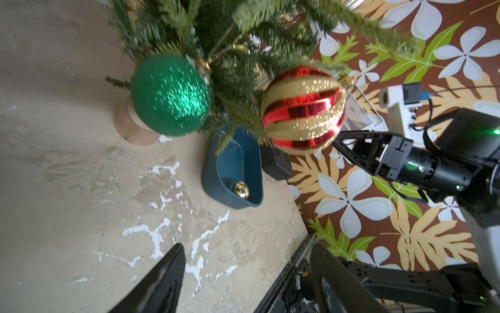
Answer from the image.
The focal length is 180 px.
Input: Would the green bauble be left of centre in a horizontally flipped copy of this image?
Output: No.
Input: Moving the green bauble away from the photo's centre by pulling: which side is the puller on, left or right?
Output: Left.
